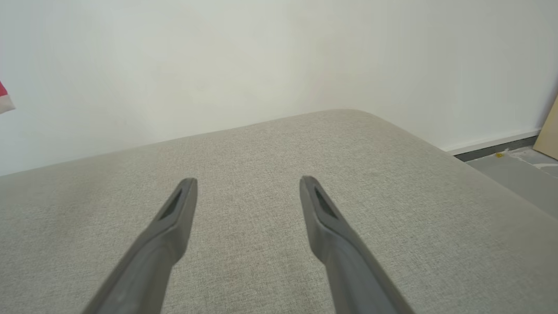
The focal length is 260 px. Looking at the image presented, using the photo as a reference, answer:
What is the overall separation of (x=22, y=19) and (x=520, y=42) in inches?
46.37

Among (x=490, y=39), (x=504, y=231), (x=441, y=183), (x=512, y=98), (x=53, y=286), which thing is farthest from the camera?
(x=512, y=98)

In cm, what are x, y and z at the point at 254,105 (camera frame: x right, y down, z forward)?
(-5.7, -12.0, 59.7)

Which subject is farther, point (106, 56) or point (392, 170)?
point (106, 56)

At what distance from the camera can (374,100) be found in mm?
683

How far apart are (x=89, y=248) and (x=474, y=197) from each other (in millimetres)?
375

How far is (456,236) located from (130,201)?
31.6 cm

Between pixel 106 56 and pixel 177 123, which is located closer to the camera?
pixel 106 56

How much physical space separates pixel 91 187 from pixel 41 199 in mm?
61

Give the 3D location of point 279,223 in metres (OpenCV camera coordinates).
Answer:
(0.000, 0.062, 0.238)

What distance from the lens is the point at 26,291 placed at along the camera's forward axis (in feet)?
0.594

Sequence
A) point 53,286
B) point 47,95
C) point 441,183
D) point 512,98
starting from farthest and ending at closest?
point 512,98 > point 47,95 > point 441,183 > point 53,286

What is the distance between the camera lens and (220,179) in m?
0.297

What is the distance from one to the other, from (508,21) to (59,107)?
1.099 metres

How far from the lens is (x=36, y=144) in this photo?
0.498 meters

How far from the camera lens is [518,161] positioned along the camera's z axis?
95.0 centimetres

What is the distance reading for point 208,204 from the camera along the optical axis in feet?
0.858

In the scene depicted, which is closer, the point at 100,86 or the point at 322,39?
the point at 100,86

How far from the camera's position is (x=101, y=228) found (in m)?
0.237

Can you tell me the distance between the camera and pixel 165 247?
77mm

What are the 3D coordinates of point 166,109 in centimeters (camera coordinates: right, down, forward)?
(-24.7, -10.4, 54.6)

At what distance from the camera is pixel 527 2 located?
0.680m

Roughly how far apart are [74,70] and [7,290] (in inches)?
17.09
